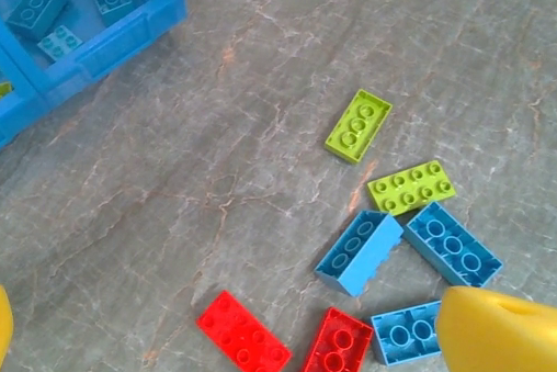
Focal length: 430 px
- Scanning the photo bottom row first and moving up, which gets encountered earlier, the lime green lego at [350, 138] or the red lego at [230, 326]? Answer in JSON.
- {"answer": "the red lego"}
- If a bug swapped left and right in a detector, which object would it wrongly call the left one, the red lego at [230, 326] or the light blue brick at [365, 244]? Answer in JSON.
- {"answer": "the light blue brick"}
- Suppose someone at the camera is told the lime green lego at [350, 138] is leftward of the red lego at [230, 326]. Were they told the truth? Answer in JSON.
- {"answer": "no"}
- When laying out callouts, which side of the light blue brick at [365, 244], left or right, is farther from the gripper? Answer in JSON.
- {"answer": "right"}
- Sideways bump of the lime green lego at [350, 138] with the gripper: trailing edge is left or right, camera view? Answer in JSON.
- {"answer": "left"}
